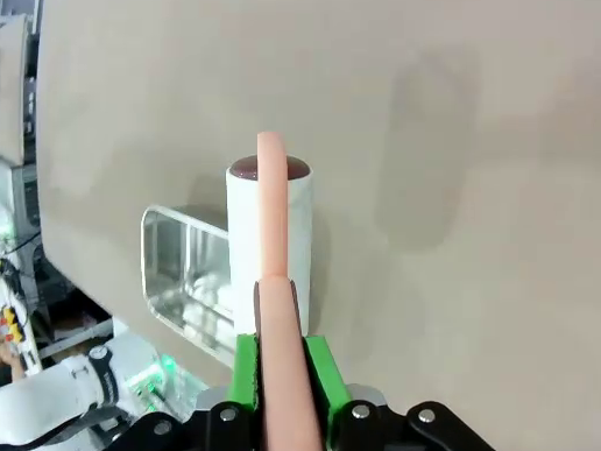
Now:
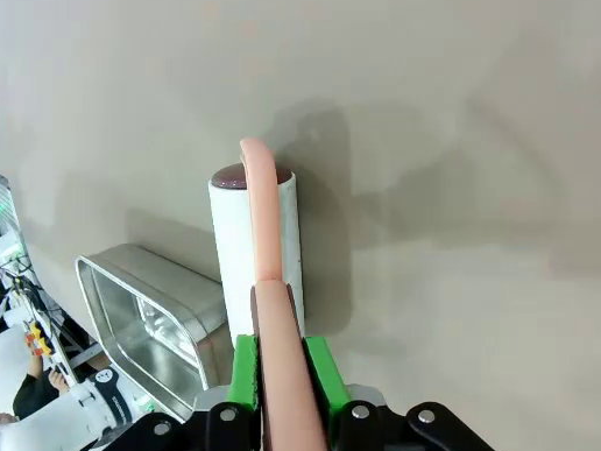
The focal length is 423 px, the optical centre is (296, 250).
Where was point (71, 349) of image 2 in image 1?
[39, 340]
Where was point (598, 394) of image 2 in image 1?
[581, 320]
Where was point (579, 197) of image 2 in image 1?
[570, 179]
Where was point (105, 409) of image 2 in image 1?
[96, 384]
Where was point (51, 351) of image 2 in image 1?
[22, 338]
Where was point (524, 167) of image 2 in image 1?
[537, 158]
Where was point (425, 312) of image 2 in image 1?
[461, 258]
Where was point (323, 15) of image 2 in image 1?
[418, 48]
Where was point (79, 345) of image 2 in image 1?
[48, 337]
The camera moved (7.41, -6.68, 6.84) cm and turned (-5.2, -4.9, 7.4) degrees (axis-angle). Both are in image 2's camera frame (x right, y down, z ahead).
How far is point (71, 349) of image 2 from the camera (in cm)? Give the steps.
Match in image 1: (39, 340)
Lens distortion: too large to triangulate
Depth ≈ 183.7 cm
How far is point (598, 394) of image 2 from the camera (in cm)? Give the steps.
Match in image 1: (581, 320)
Lens distortion: too large to triangulate
Depth ≈ 15.3 cm
